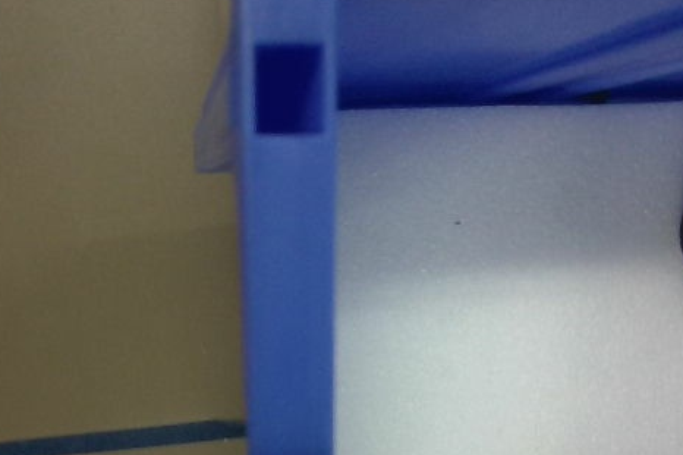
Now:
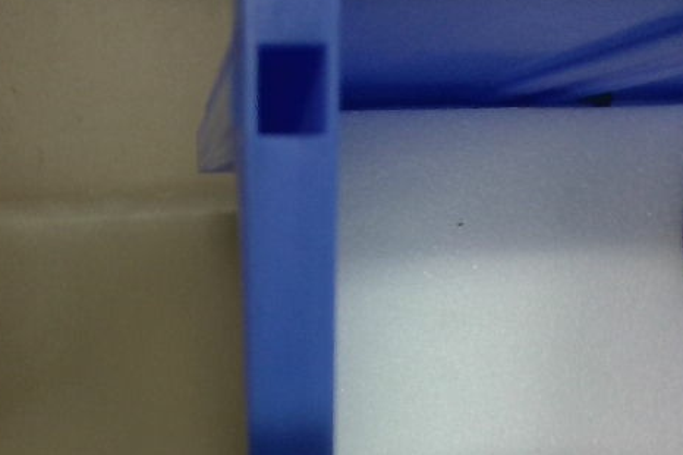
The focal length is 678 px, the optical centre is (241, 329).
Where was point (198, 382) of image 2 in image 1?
[75, 61]
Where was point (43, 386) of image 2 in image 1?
out of view
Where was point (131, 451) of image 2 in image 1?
[16, 139]
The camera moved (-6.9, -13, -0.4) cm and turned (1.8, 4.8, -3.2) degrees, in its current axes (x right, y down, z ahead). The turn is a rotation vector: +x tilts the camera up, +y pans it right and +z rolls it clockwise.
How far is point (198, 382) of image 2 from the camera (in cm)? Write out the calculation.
In image 1: (75, 61)
Lens distortion: small
Without the rotation = (75, 61) rotated by (-1.8, -4.8, 3.2) degrees = (31, 69)
Disparity in y = 69 - 382 = -313 px
Pixels from centre = 69 - 329 = -260 px
Depth = (focal length · move down - pixels from centre · move ahead) / disparity = (678 · (-13) - (-260) · (-0.4)) / (-313) = (-8814 - 104) / (-313) = -8918 / (-313) = 28.5 cm
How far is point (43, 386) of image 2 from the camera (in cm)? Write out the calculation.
In image 1: out of view, so can't triangulate
Depth ≈ 28.1 cm
